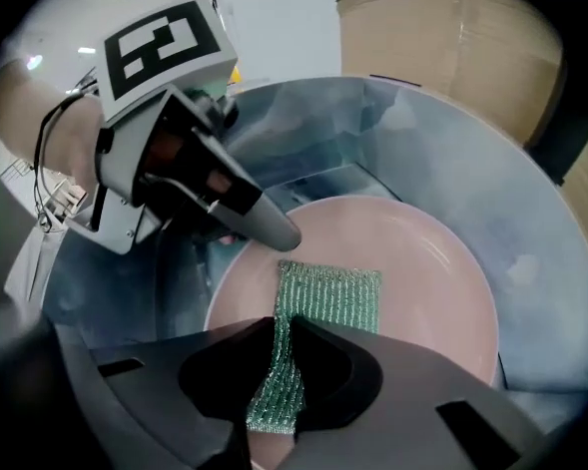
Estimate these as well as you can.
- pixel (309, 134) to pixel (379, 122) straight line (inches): 3
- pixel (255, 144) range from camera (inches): 6
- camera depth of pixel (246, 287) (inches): 4
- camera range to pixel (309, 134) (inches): 7
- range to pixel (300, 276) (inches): 5
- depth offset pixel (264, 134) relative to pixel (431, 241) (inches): 1
